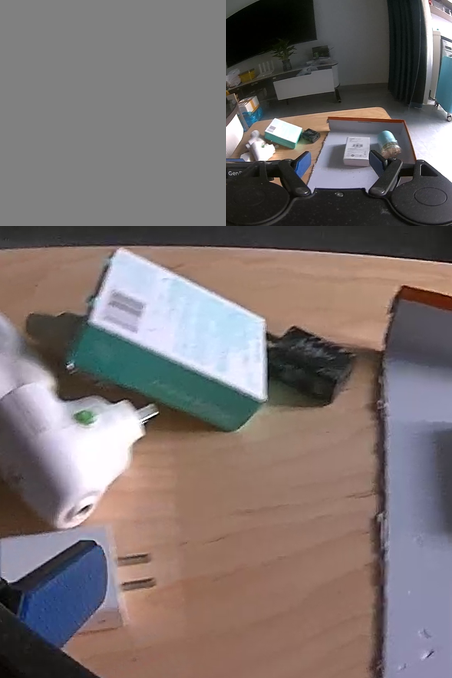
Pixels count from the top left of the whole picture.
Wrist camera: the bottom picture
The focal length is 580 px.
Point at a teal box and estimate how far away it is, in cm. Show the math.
Location: (175, 345)
Endpoints: (88, 305), (267, 383)
Apparent span = sqrt((267 - 88)^2 + (383 - 305)^2) = 195 px
Real span: about 9.6 cm
Distance from the camera = focal length * real span / apparent span = 580 * 9.6 / 195 = 28.6 cm
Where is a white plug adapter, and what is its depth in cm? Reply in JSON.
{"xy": [35, 429], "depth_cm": 22.0}
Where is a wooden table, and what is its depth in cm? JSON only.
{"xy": [243, 505], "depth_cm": 26.9}
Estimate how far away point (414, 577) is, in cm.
25.2
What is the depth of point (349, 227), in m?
1.250
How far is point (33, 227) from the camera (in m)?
1.083
